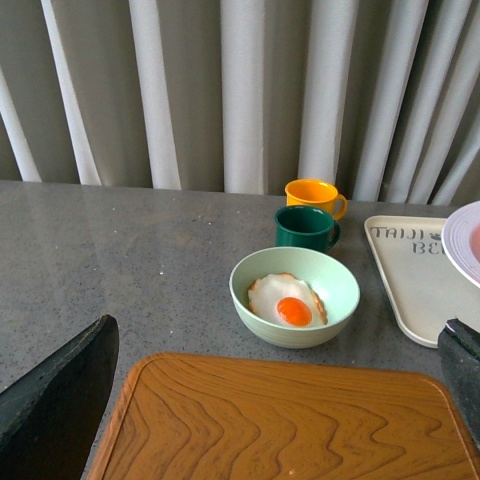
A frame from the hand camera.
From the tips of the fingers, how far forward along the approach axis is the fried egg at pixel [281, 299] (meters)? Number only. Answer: 0.269
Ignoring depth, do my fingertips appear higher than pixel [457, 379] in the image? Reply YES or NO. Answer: YES
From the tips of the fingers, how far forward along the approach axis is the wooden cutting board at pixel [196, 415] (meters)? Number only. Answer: 0.138
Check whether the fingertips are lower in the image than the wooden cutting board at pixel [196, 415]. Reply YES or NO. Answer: NO
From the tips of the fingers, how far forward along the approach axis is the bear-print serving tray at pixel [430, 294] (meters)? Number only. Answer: 0.312
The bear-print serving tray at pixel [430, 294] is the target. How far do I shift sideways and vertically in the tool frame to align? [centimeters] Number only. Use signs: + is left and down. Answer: -22.5, 22.4
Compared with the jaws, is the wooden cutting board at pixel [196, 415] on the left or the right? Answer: left
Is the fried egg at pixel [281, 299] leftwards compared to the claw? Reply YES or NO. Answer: NO
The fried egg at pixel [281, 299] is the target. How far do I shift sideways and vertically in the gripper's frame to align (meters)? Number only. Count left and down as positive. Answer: -0.037, 0.198
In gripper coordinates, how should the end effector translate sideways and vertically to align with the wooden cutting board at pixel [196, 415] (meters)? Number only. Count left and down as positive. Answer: 0.044, 0.217
